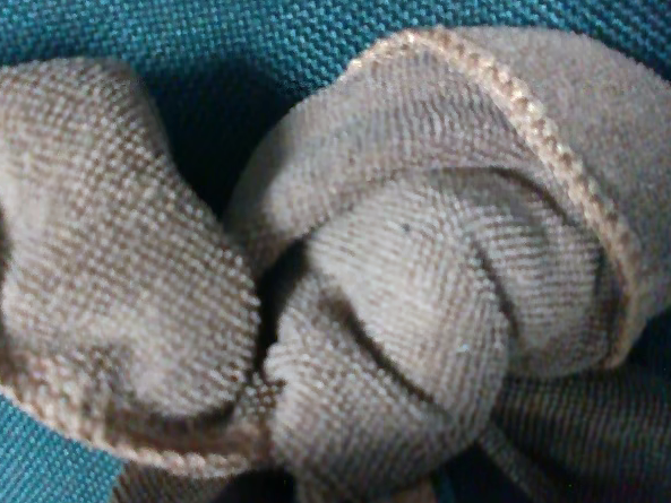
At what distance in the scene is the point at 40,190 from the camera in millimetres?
80

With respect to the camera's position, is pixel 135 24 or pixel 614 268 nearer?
pixel 614 268

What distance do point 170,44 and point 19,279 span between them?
0.050 meters

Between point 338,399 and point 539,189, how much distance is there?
0.035 metres

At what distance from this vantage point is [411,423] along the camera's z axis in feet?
0.249

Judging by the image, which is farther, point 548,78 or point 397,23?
point 397,23

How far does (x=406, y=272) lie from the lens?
0.259 feet

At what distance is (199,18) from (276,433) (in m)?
0.068

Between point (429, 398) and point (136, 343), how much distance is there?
3.4 centimetres

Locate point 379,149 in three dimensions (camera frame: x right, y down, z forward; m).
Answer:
(0.005, -0.012, 0.084)

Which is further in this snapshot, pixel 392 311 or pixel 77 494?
pixel 77 494

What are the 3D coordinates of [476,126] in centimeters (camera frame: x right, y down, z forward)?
(1.7, -1.5, 8.5)

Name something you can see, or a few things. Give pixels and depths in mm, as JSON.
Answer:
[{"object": "bunched cloth", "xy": [397, 293], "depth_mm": 79}]

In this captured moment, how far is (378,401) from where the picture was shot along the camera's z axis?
7.6cm

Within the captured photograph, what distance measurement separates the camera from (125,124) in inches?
3.25

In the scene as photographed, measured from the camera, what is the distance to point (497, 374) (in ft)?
0.257

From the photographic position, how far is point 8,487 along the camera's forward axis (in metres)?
0.145

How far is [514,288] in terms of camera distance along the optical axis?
8.0 centimetres
